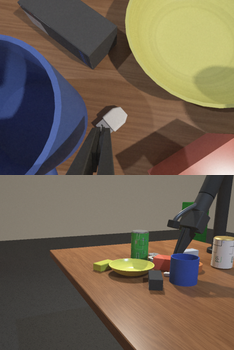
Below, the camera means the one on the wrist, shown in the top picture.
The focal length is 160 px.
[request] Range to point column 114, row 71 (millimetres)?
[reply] 163 millimetres
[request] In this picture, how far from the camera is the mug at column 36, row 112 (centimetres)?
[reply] 14.7 centimetres
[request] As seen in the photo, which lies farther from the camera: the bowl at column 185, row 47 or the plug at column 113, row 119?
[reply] the bowl
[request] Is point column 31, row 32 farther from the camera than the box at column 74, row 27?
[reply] yes
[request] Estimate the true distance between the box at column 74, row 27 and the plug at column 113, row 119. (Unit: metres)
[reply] 0.088 metres
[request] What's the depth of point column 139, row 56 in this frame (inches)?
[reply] 5.5 inches
